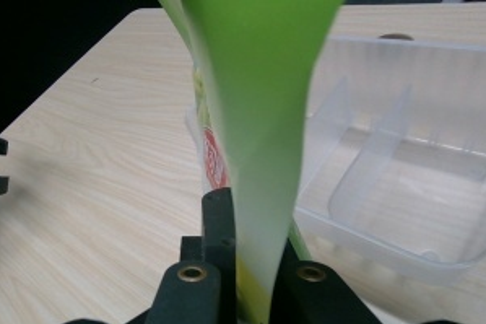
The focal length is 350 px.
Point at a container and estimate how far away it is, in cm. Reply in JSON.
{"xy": [425, 188], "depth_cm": 28.8}
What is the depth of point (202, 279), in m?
0.07
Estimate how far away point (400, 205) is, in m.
0.29
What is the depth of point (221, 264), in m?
0.08
